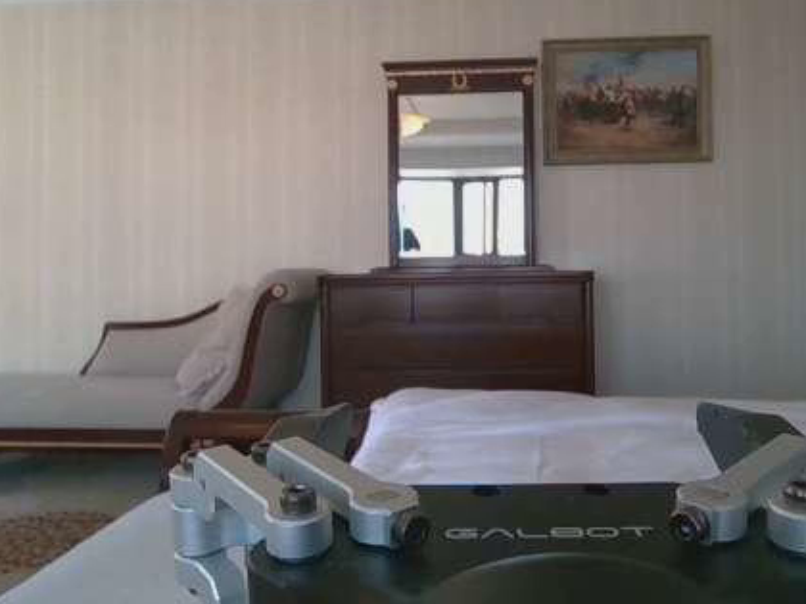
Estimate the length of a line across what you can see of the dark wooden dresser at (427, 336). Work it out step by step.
True size ~ 112.4 cm
Opposite edges: (322, 339), (592, 333)
Size in pixels = sqrt((592 - 322)**2 + (339 - 333)**2) = 270 px
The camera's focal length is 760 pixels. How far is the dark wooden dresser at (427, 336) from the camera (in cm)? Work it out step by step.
Distance = focal length * true size / size in pixels = 760 * 112.4 / 270 = 316.4 cm
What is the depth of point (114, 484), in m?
3.065
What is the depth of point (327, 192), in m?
3.648
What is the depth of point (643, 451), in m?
1.132
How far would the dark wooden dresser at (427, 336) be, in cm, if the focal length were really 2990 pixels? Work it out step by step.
Distance = focal length * true size / size in pixels = 2990 * 112.4 / 270 = 1244.7 cm
